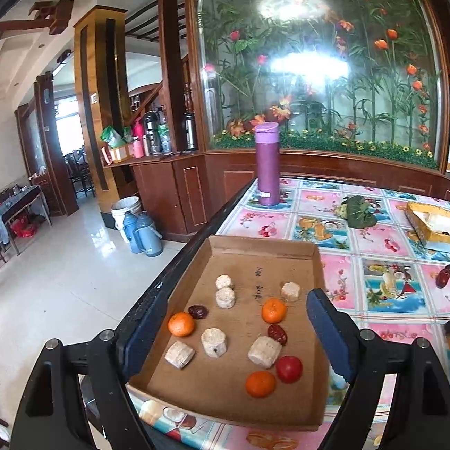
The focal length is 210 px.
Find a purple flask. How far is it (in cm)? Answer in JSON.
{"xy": [267, 163], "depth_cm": 53.0}
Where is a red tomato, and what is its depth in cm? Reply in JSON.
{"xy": [288, 368], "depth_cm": 19.1}
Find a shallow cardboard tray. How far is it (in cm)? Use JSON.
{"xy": [262, 248], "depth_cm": 39.7}
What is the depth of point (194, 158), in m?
1.487
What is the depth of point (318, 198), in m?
0.598
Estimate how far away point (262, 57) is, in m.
1.050
